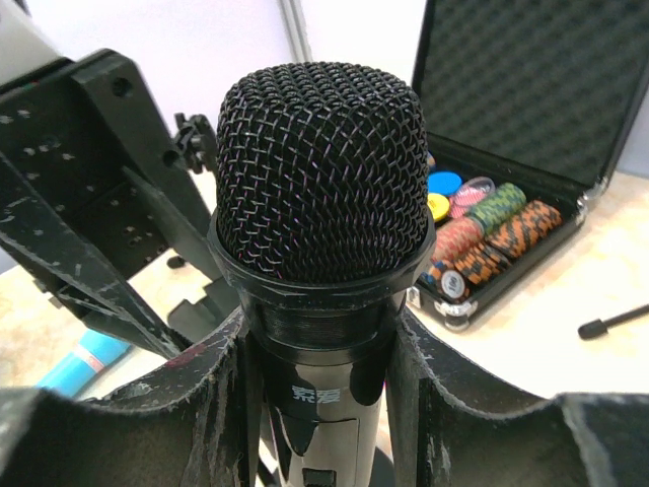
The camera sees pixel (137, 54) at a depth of 29.5 inches.
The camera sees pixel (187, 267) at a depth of 23.4 inches.
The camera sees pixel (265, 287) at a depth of 3.5 inches.
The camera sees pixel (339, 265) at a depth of 3.3 inches.
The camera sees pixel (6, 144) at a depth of 6.4 inches.
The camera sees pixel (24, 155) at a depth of 6.6 inches.
